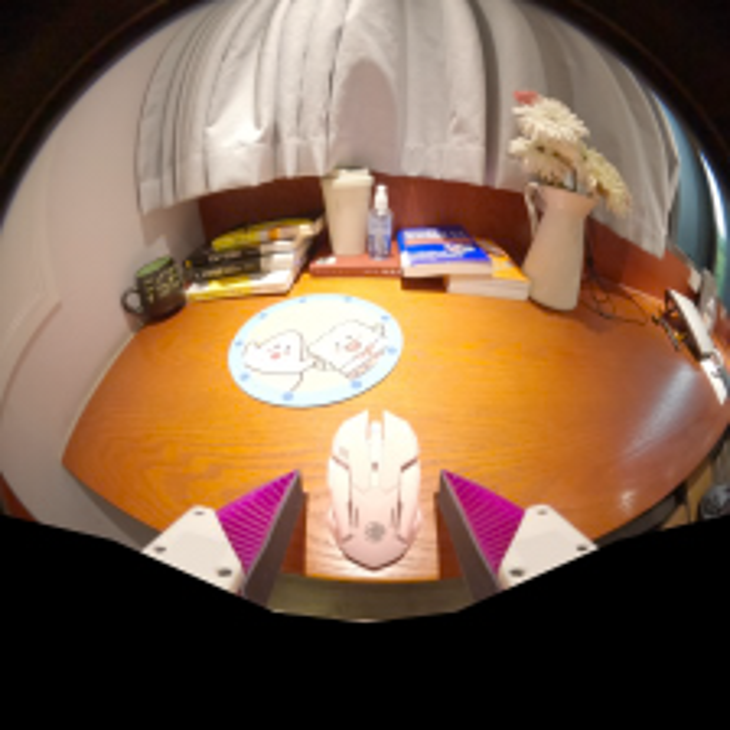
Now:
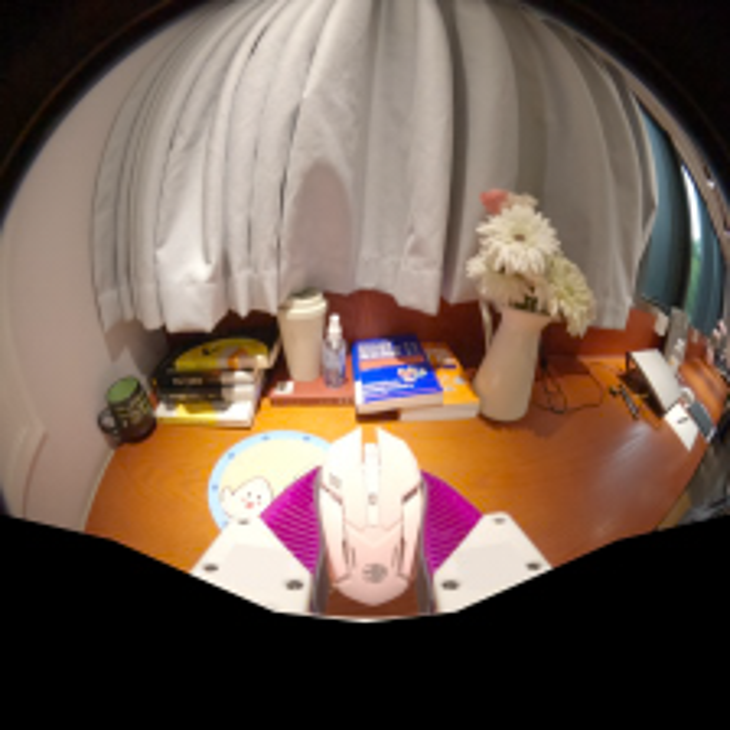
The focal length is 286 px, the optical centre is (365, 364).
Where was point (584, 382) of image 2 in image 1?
[629, 304]
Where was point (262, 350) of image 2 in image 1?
[305, 222]
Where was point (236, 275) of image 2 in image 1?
[285, 141]
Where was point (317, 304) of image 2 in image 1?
[364, 176]
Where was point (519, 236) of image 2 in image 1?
[552, 118]
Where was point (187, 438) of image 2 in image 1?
[216, 308]
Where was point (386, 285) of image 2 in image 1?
[431, 170]
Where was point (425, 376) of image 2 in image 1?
[473, 251]
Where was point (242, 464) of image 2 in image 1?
[274, 322]
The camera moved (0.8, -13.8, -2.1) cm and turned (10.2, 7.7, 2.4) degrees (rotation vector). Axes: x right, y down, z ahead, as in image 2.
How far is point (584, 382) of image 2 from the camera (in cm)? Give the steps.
Match in image 1: (629, 304)
Lens distortion: too large to triangulate
Depth ≈ 60.4 cm
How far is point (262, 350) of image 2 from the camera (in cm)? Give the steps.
Match in image 1: (305, 222)
Lens distortion: too large to triangulate
Depth ≈ 49.2 cm
